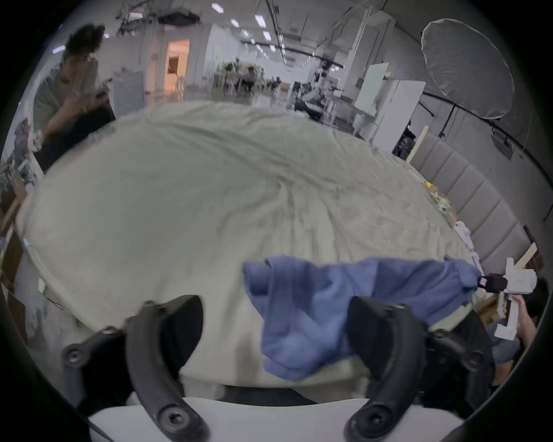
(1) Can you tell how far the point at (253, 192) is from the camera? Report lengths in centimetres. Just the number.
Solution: 27.1
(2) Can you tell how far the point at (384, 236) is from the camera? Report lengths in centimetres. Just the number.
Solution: 28.1
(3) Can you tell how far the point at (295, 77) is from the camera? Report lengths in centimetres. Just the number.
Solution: 498.9
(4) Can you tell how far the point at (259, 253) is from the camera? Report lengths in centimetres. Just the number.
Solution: 20.0
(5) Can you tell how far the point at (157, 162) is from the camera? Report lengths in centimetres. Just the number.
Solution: 27.1
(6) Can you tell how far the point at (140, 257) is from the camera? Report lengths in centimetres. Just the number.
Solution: 15.1
